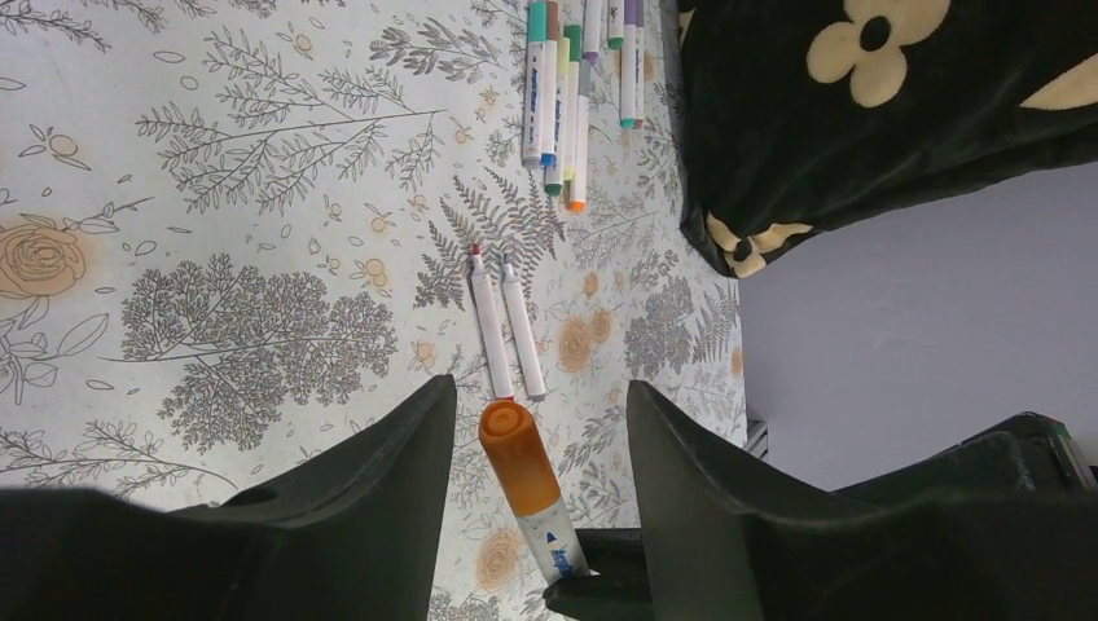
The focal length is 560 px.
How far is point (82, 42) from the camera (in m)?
0.21
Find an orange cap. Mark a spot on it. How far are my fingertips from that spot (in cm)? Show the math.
Where the fingertips would meet: at (543, 386), depth ≈ 14.9 cm
Orange cap: at (513, 445), depth ≈ 11.9 cm
Forward = object depth − fingertip depth = 11.9 − 14.9 = -3.0 cm
Right of the fingertips ≈ -0.6 cm
Down from the fingertips ≈ 0.9 cm
Total distance = √(forward² + right² + down²) = √((-3.0)² + (-0.6)² + 0.9²) = 3.2 cm
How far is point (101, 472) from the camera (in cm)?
21.6
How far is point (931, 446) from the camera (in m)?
0.71
